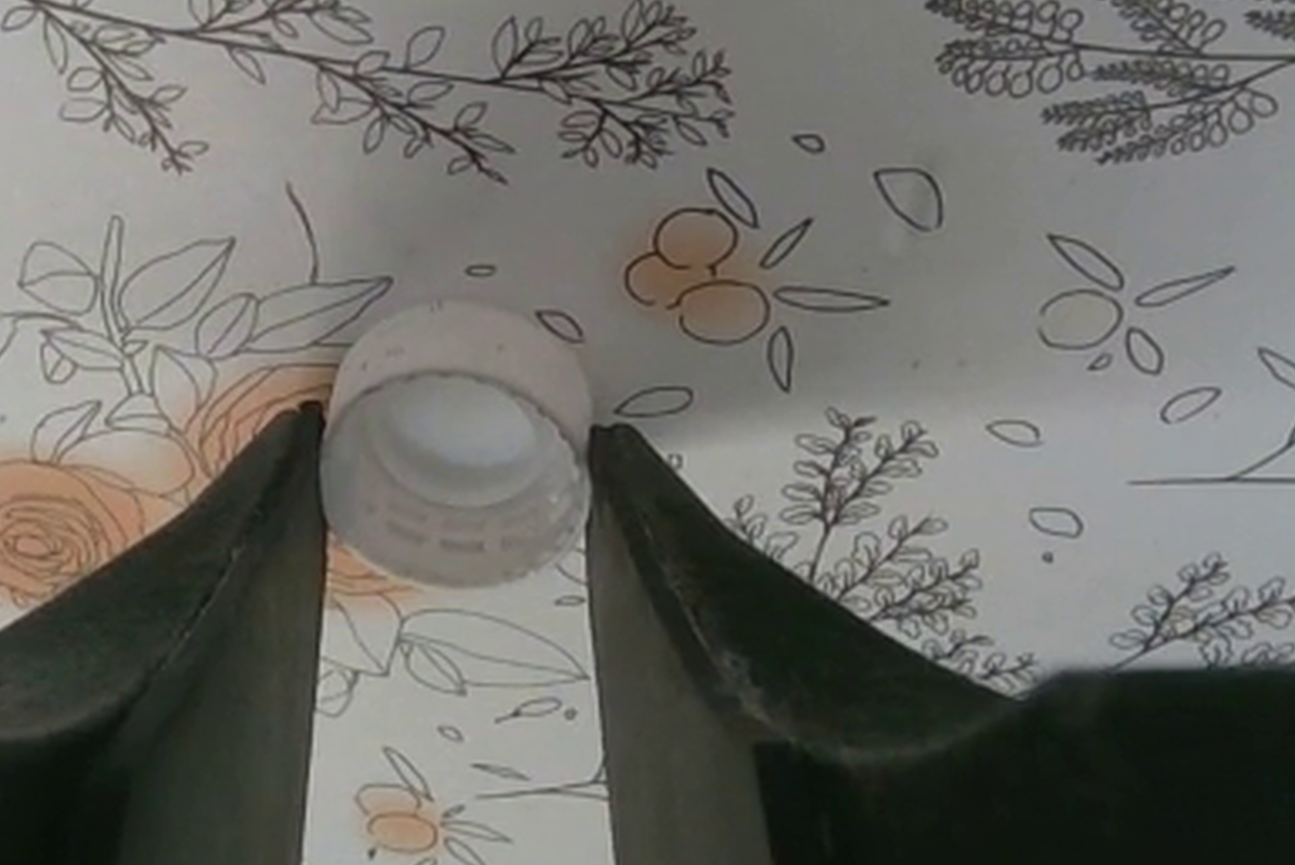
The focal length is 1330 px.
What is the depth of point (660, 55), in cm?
12.6
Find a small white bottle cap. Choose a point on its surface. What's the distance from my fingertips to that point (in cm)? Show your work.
Where the fingertips would meet: pixel (458, 444), depth ≈ 14.9 cm
Small white bottle cap: pixel (462, 412), depth ≈ 14.0 cm
Forward = object depth − fingertip depth = 14.0 − 14.9 = -0.9 cm
Right of the fingertips ≈ 0.1 cm
Down from the fingertips ≈ -0.5 cm
Total distance = √(forward² + right² + down²) = √((-0.9)² + 0.1² + (-0.5)²) = 1.0 cm
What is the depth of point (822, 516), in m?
0.16
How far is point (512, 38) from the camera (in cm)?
12.6
